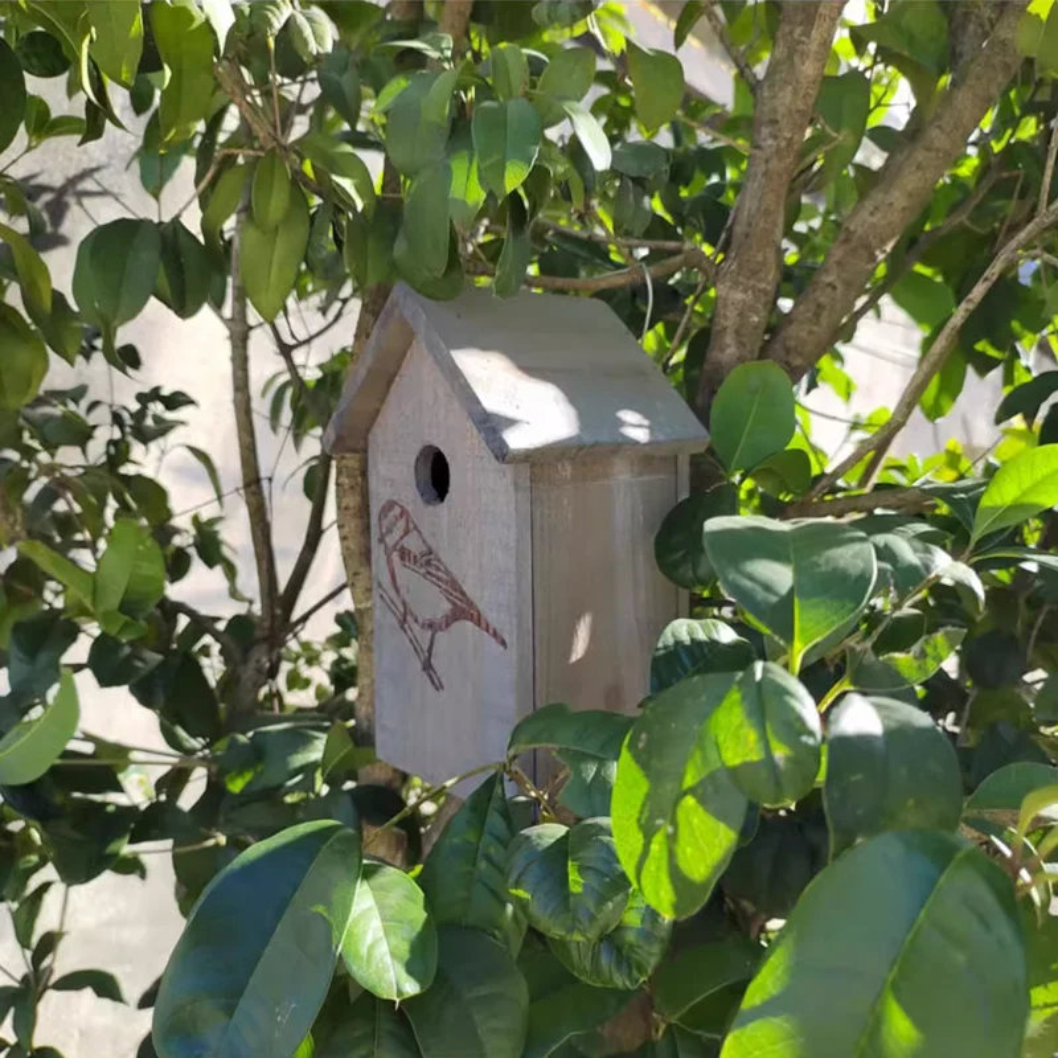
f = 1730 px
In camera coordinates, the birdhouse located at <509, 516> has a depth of 81.1 cm.
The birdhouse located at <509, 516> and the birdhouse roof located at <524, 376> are 6.8 cm apart.
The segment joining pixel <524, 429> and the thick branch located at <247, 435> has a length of 35.7 cm.
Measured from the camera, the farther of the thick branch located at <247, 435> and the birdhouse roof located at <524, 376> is the thick branch.
